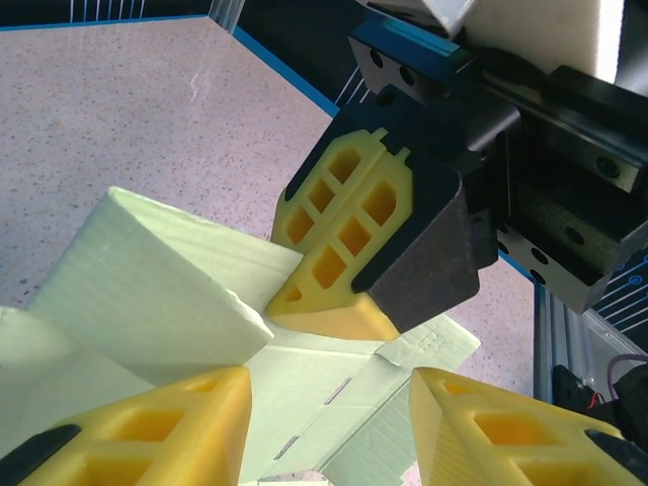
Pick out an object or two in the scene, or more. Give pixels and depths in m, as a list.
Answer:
- sheet (305, 376): 0.162 m

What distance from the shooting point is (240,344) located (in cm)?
9.0

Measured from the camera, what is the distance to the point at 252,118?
0.531 meters

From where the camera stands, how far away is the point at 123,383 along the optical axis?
0.095 metres

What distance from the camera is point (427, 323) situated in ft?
0.596

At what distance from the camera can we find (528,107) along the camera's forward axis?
9.3 centimetres

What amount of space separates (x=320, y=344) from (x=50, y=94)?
0.397 metres

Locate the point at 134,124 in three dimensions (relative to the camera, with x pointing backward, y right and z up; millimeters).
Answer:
(-415, -201, 126)

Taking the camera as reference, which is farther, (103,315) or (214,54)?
(214,54)

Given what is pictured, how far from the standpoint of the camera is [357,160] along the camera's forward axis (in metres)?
0.115

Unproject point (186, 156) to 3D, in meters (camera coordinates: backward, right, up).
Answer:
(-0.425, -0.148, 0.093)

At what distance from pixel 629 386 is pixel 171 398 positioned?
473 millimetres

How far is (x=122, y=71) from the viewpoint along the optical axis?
45.7 centimetres

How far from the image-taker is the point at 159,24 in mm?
562

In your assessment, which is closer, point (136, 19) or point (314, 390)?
point (314, 390)

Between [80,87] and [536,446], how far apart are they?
0.491 m

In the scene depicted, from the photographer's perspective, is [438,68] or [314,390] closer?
[438,68]

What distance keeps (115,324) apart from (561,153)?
0.358 ft
